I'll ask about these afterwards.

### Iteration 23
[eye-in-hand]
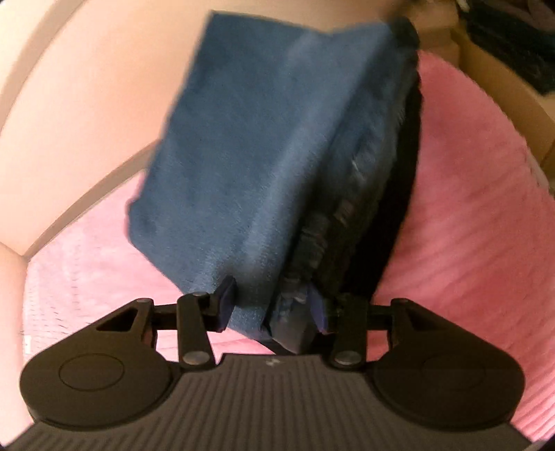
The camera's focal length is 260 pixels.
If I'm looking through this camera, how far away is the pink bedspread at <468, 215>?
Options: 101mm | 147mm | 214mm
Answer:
214mm
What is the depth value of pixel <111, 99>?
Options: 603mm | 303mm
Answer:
303mm
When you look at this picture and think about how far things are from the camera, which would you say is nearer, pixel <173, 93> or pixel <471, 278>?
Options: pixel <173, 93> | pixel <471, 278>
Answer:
pixel <471, 278>

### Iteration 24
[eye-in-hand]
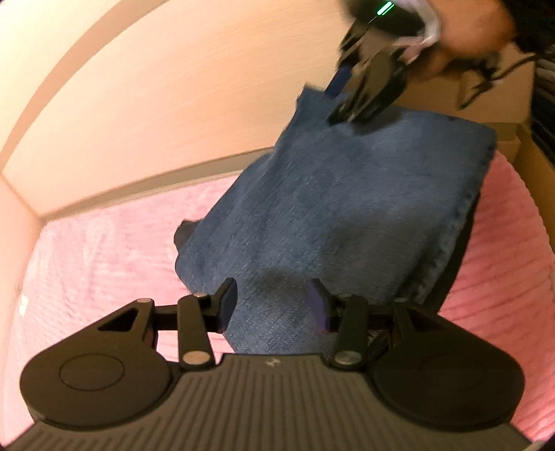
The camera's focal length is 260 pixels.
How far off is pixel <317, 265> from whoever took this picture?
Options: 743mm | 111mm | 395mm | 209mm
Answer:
209mm
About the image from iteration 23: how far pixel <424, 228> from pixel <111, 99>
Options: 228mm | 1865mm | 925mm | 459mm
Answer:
459mm
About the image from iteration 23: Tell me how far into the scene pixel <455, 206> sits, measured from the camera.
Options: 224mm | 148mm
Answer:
224mm
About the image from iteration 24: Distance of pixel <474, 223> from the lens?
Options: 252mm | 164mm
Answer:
252mm
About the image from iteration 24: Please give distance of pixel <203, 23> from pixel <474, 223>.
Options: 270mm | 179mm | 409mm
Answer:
409mm
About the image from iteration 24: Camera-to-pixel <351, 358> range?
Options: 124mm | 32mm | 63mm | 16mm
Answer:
63mm
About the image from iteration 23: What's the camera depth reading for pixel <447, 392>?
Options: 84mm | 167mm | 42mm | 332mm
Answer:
42mm
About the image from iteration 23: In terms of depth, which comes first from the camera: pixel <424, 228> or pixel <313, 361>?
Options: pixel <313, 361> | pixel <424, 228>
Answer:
pixel <313, 361>
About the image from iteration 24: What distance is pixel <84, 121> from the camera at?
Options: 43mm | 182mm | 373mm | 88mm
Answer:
373mm
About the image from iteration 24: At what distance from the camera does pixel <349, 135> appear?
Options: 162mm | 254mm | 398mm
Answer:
254mm
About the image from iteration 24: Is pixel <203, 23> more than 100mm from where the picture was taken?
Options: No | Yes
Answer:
Yes
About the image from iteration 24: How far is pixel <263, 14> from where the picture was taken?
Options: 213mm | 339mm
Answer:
213mm
